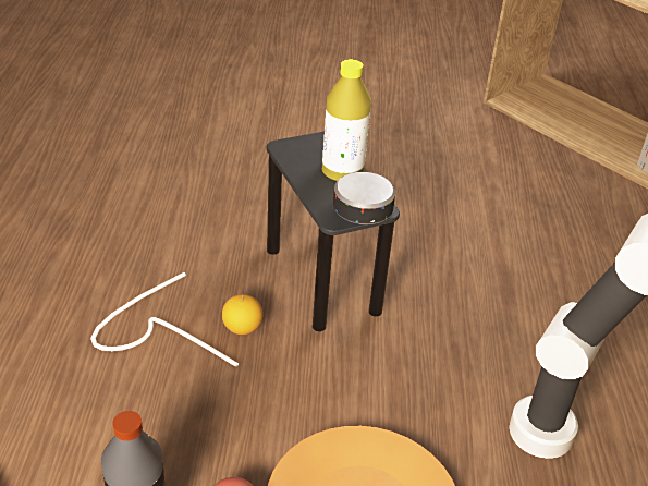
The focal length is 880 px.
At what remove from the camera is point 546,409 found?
1.125 metres

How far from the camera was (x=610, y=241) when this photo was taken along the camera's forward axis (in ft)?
5.040

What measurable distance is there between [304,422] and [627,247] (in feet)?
1.612

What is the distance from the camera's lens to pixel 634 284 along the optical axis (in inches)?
37.23

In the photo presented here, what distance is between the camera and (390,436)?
114.5 centimetres

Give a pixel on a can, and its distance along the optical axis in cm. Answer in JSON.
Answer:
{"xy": [364, 197], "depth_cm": 119.0}

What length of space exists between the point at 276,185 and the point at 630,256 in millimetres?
601

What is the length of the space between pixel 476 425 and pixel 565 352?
0.207 meters

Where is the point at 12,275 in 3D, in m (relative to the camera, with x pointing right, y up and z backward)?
(-0.491, -0.051, -1.378)

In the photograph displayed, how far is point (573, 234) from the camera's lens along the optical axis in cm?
154.5

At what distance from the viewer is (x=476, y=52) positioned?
2082 mm

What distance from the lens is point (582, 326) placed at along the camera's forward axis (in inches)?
40.43

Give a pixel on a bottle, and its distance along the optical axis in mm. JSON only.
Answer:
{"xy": [346, 123], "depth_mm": 1218}

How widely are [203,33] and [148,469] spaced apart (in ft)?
4.480

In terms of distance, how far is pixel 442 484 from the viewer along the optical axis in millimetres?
1093

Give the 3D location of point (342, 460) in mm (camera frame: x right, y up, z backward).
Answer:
(24, -280, -1127)
